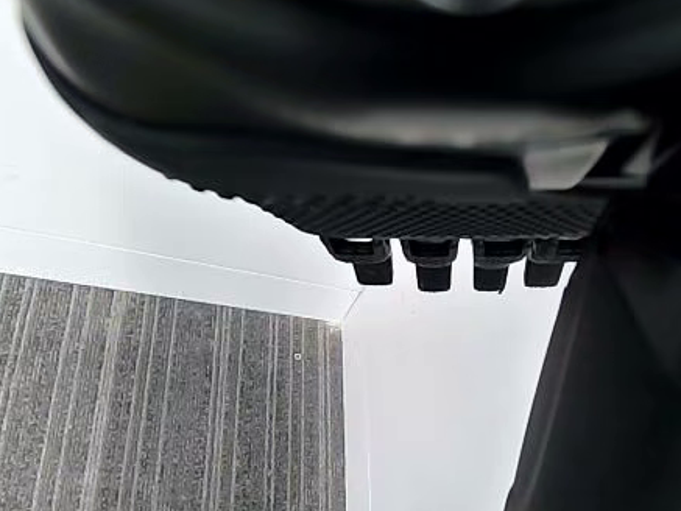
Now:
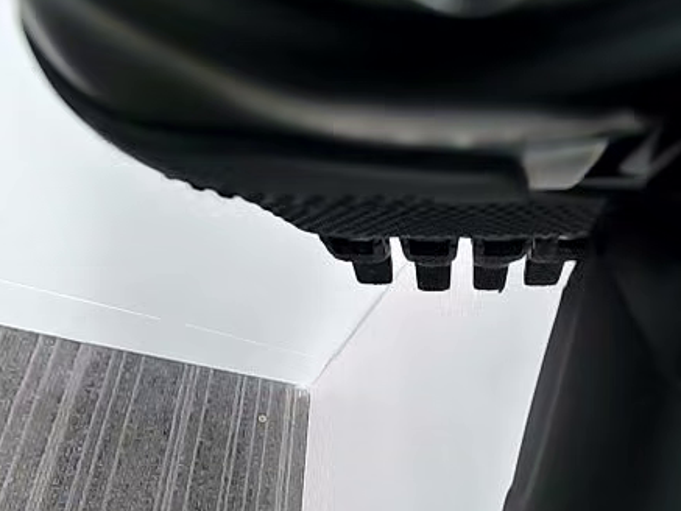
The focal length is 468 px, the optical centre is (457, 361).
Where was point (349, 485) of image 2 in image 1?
[389, 418]
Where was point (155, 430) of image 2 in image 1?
[197, 373]
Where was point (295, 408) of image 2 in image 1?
[328, 345]
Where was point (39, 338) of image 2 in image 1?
[74, 288]
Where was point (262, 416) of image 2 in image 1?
[297, 354]
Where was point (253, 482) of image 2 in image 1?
[296, 417]
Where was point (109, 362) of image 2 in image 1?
[144, 308]
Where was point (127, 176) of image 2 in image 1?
hidden
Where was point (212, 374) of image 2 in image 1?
[244, 315]
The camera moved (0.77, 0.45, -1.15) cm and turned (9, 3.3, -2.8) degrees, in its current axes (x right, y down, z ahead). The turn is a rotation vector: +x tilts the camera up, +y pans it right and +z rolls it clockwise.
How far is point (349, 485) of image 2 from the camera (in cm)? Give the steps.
Same point in image 1: (389, 418)
Lens distortion: small
Corrected for the turn = (389, 418) rotated by (-9, -3.3, 2.8) degrees = (354, 491)
Parallax in y = 491 - 485 = 6 px, too small to triangulate
Depth by eye ≈ 52.2 cm
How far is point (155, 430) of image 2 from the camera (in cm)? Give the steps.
Same point in image 1: (197, 373)
Lens distortion: small
Corrected for the turn = (197, 373) rotated by (-9, -3.3, 2.8) degrees = (154, 435)
Parallax in y = 435 - 430 = 5 px, too small to triangulate
Depth by eye ≈ 59.1 cm
